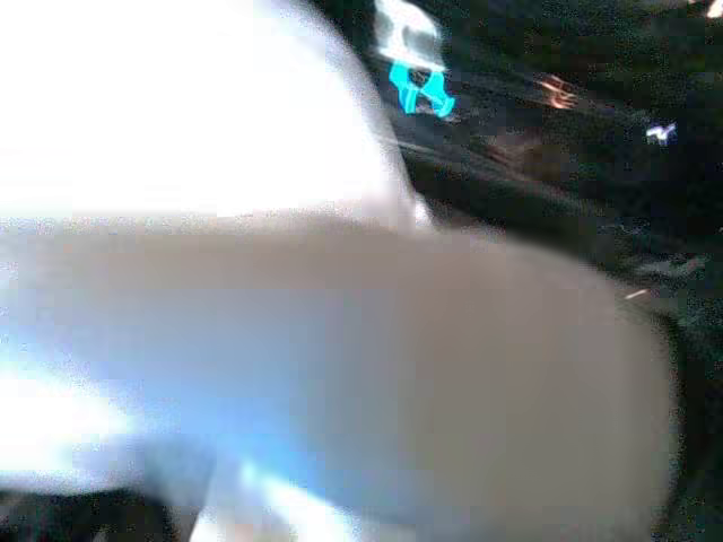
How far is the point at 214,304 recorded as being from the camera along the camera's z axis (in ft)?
0.237

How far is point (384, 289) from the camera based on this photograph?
0.072 m

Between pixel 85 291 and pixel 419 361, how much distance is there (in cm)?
5.6

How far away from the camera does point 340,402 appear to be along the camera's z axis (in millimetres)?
69

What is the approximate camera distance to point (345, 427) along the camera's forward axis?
2.69 inches

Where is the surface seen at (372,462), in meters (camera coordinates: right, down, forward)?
(0.002, 0.029, 0.068)

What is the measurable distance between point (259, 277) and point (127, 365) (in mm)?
24

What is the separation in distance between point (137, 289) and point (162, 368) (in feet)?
0.049

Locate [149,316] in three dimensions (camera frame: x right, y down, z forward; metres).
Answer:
(-0.034, 0.008, 0.073)

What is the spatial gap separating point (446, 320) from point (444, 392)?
12 millimetres

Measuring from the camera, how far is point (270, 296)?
2.80 inches

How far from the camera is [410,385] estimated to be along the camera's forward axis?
7.2 centimetres

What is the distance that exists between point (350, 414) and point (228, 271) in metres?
0.030

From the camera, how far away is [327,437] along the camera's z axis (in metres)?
0.067

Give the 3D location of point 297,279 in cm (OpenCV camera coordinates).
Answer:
(-1.0, 0.2, 7.2)

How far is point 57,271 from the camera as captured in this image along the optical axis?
0.078 metres

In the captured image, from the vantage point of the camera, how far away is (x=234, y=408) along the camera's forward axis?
0.067 metres
